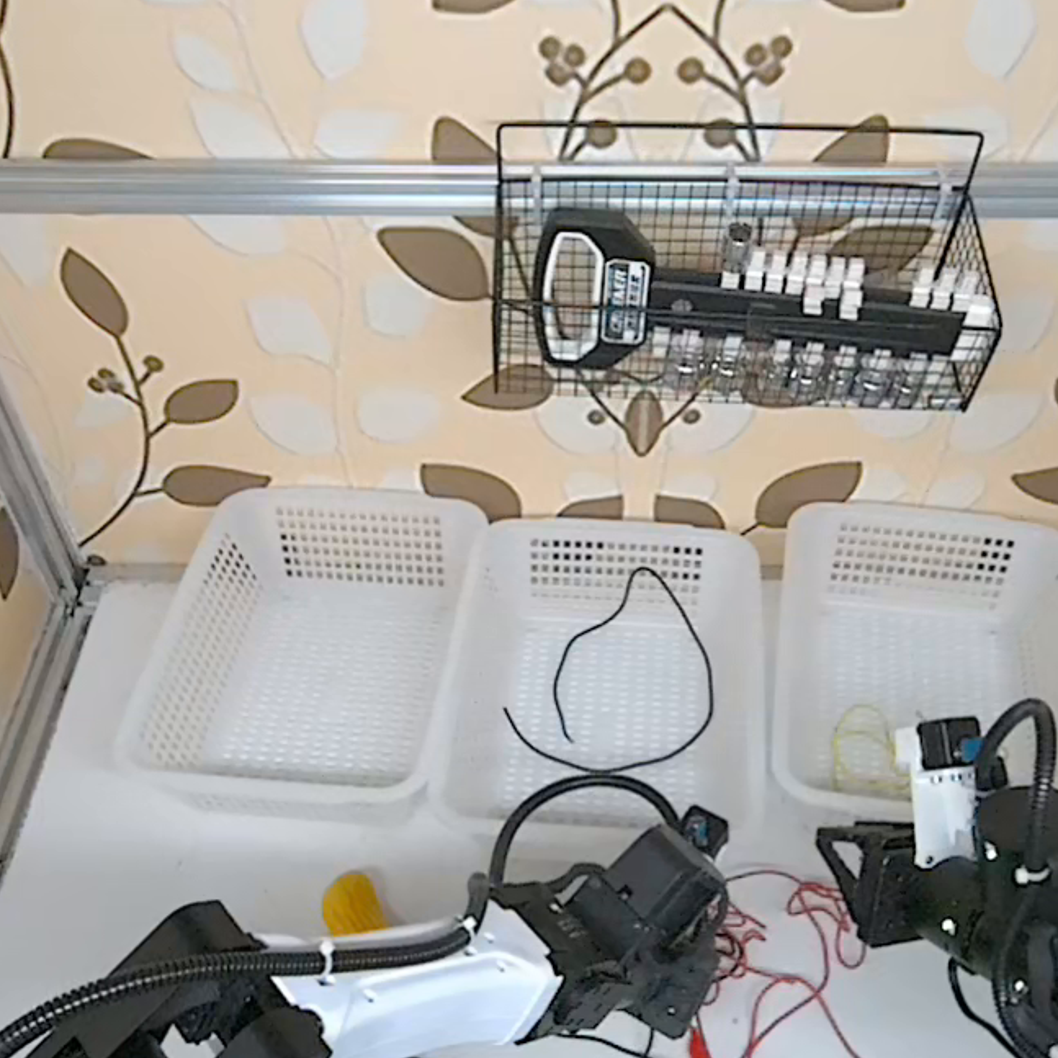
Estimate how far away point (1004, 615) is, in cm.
115.9
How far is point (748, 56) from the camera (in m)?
0.871
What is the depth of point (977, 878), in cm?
65.8
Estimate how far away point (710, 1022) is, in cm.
91.4
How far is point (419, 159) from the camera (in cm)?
92.2
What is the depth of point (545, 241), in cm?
82.1
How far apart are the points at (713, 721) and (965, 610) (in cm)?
28.4
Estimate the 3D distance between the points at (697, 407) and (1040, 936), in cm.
62.7
